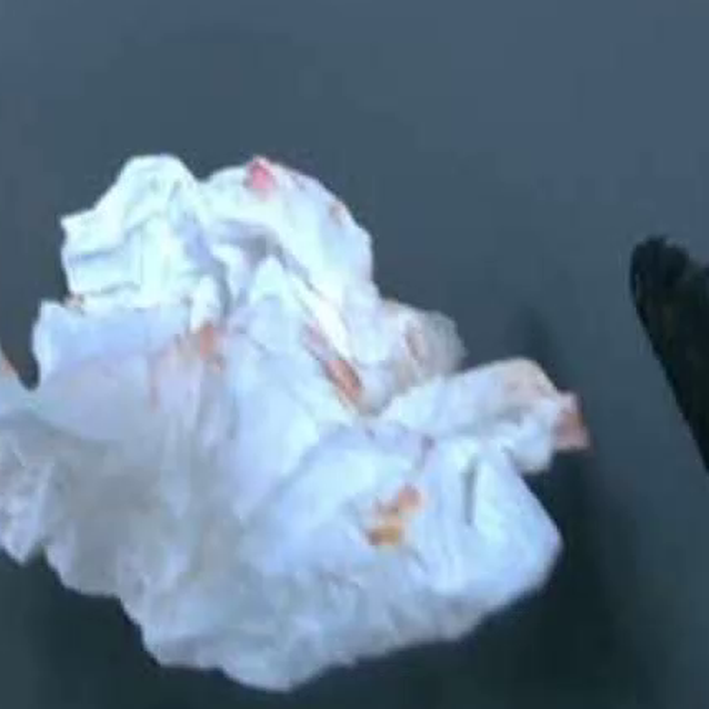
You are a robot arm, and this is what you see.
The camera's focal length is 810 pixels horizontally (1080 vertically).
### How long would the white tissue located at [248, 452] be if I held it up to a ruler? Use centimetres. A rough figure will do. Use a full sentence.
The real-world length of the white tissue located at [248, 452] comes to approximately 7 cm.

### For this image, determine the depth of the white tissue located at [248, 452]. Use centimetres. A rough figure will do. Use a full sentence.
The camera sees the white tissue located at [248, 452] at a depth of 11 cm.

